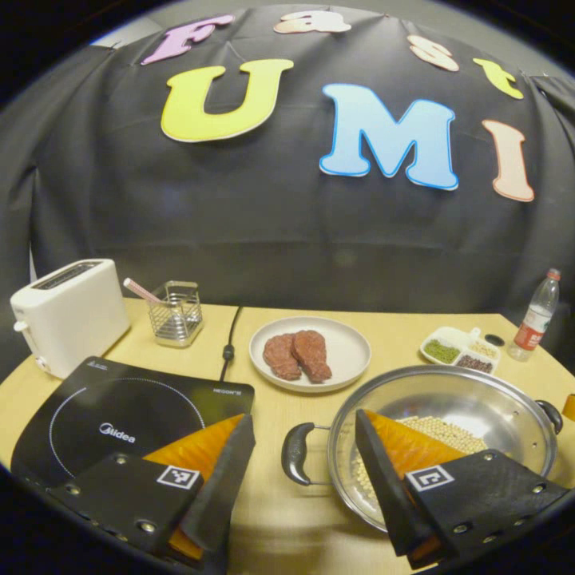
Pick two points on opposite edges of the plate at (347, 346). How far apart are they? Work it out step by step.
Actual size ≈ 21.4 cm
Edges: (250, 354), (370, 354)
Apparent size = 370 − 250 = 120 px
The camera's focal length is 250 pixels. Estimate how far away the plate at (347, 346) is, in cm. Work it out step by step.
Distance = focal length × actual size ÷ apparent size = 250 × 21.4 ÷ 120 = 44.6 cm
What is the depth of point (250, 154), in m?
0.497
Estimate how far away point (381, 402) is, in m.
0.279
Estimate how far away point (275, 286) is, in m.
0.641
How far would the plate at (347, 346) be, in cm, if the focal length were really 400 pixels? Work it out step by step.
Distance = focal length × actual size ÷ apparent size = 400 × 21.4 ÷ 120 = 71.3 cm
